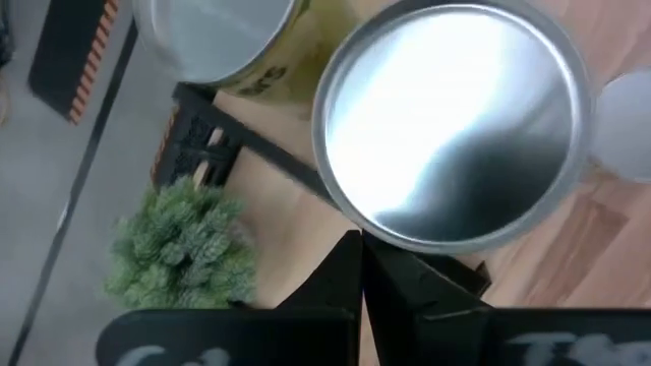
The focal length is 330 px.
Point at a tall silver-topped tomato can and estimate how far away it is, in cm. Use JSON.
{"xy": [453, 115], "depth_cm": 8.2}
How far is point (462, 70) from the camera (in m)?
0.082
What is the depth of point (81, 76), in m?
1.596
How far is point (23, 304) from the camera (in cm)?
171.8
